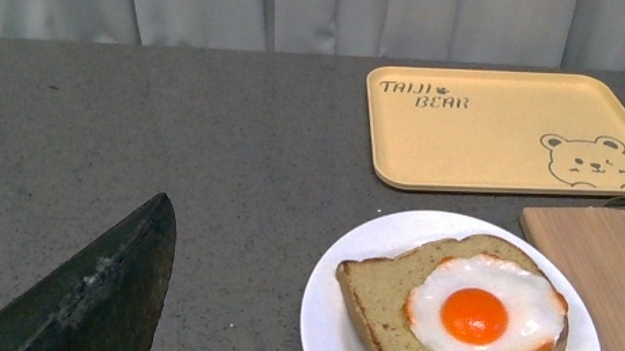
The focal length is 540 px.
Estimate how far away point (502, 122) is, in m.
0.63
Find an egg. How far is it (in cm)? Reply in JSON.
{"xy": [488, 316], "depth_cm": 32.8}
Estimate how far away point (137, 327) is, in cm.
8.4
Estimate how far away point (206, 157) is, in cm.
54.6
